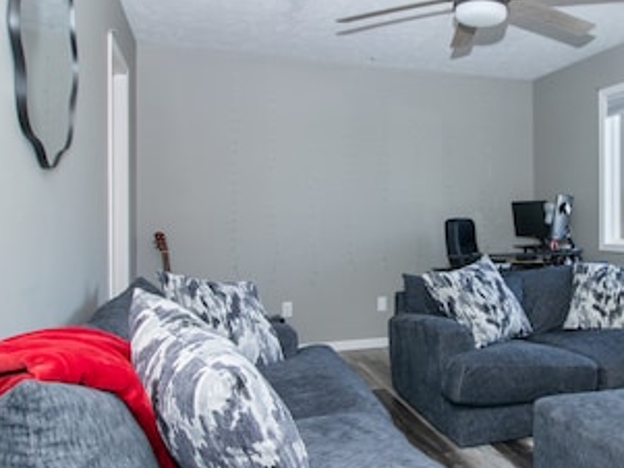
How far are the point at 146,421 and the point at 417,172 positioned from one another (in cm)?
423

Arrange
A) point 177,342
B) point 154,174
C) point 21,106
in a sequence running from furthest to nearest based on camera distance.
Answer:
point 154,174
point 21,106
point 177,342

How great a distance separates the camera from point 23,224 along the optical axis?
1.92 m

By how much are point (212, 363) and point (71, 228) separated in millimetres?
1499

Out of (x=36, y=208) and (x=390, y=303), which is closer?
(x=36, y=208)

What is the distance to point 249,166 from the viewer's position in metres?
5.07

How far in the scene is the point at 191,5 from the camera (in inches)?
156

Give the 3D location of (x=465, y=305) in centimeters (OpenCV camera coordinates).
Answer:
(86, 40, 335)

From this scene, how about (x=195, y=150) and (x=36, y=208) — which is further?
(x=195, y=150)

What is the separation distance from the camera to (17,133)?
184cm

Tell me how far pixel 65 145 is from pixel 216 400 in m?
1.44

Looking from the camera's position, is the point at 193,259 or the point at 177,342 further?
the point at 193,259

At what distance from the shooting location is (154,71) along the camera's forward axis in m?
4.91

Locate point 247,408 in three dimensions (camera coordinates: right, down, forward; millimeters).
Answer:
(-111, 332, 1239)

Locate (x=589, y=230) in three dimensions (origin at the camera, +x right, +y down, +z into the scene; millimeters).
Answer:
(2225, -23, 4619)

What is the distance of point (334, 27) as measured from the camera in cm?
422

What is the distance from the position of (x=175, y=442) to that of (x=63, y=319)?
4.23 feet

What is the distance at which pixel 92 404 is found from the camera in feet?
3.83

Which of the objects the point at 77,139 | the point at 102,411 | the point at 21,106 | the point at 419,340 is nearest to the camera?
the point at 102,411

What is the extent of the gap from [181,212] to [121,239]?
3.39 ft

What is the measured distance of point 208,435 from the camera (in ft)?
4.08

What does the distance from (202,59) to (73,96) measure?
8.76 feet

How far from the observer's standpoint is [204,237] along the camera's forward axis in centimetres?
501
